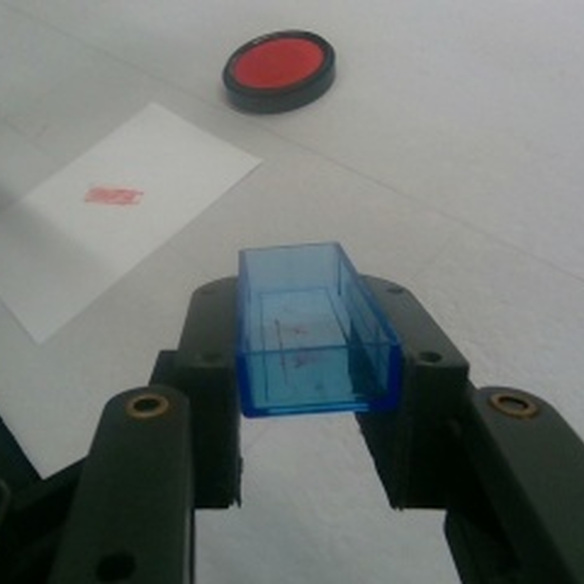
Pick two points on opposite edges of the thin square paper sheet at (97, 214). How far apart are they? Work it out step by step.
True size ≈ 14.5 cm
Endpoints: (0, 293), (201, 131)
Apparent size = sqrt((201 - 0)^2 + (293 - 131)^2) = 258 px
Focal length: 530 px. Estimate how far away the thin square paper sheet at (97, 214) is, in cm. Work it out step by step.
Depth = focal length * true size / apparent size = 530 * 14.5 / 258 = 29.8 cm
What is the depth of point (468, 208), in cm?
23.9
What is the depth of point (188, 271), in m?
0.25
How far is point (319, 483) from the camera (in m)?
0.18
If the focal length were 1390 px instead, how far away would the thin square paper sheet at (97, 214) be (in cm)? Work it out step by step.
Depth = focal length * true size / apparent size = 1390 * 14.5 / 258 = 78.1 cm
